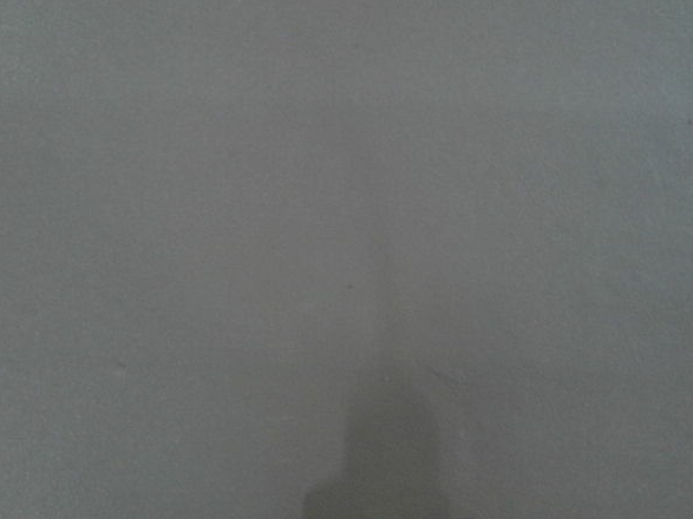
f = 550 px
- In the actual world, the spot at pixel x=37, y=2 is how far from the spot at pixel x=302, y=499 (millimetres)?
= 167
- Estimate the distance that separates the spot at pixel x=690, y=41 and the spot at pixel x=469, y=120. Give it in millimetres.
= 70
- what depth is the spot at pixel x=690, y=41 at
Give it in millimetres.
= 163
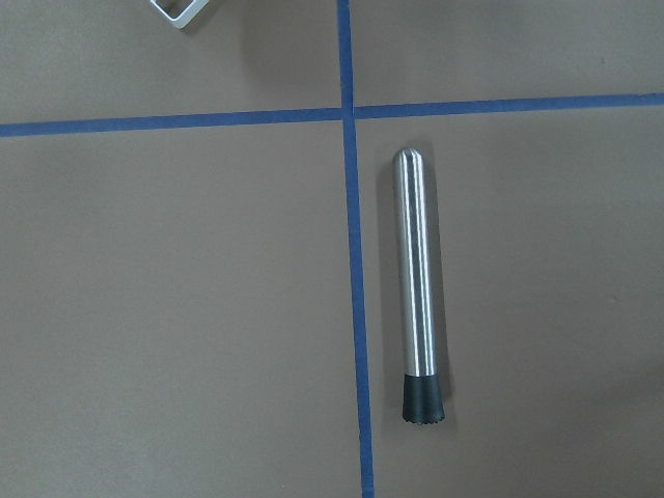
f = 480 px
- In the actual world, the spot at pixel x=632, y=354 is how far from the spot at pixel x=610, y=357 (millimetres)?
= 18
- Estimate the distance that separates the spot at pixel x=31, y=216 and the spot at pixel x=304, y=296. Give it in millimetres.
= 223
- what depth is the spot at pixel x=393, y=476 at
Give it in millimetres.
= 387
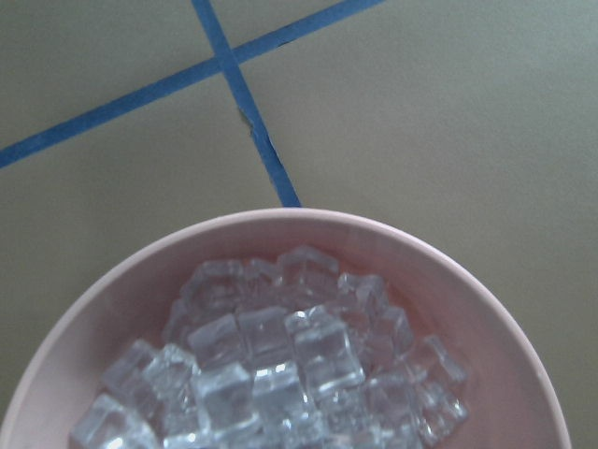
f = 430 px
- In the actual world, the spot at pixel x=25, y=408 is how far from the spot at pixel x=505, y=118 (millimetres)?
= 270
- Estimate the distance that separates the spot at pixel x=256, y=169 and the spot at pixel x=472, y=163. Give it in millimetres.
= 125
- what depth is the spot at pixel x=505, y=118 at
Give it in millimetres.
= 253
